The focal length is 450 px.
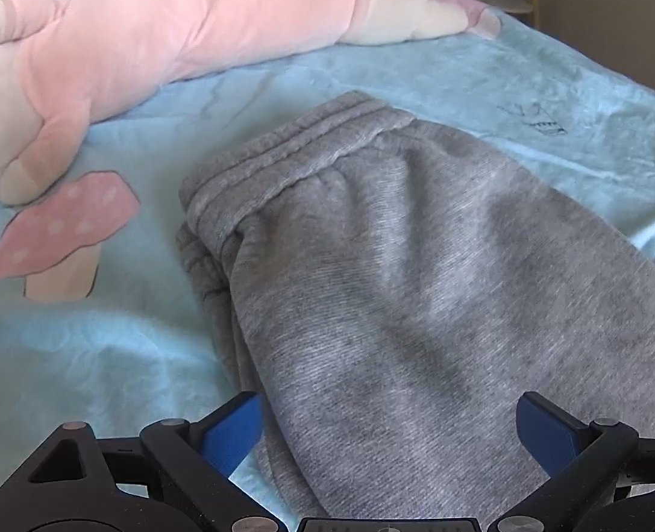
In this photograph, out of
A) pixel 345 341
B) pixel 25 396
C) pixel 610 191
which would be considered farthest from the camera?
pixel 610 191

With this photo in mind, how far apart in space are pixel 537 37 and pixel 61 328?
1.855 ft

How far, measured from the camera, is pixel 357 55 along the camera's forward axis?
0.45m

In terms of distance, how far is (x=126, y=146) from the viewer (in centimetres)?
34.8

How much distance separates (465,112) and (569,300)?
0.748 ft

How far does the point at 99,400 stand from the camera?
0.19 meters

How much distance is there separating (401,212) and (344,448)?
10.8cm

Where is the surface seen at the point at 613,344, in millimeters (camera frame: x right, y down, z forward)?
(130, 36, 176)

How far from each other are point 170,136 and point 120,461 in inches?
12.49

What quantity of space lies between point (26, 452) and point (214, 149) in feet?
0.80

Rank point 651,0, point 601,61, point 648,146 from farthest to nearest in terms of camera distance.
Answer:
1. point 601,61
2. point 651,0
3. point 648,146

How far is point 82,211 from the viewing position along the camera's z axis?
0.29m

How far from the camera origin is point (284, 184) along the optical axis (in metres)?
0.20

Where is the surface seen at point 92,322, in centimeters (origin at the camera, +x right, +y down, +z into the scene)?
(-12.9, 2.8, 22.2)

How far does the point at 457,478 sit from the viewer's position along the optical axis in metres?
0.15

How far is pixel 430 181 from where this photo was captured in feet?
0.69

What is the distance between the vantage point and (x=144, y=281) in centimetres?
24.3

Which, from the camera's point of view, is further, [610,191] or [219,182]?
[610,191]

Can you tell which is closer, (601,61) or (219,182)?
(219,182)

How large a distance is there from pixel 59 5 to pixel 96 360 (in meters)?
0.31

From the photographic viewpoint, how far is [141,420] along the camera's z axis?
18.7 cm

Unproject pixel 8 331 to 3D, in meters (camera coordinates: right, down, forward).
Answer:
(-0.196, 0.035, 0.222)

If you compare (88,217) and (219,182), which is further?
(88,217)
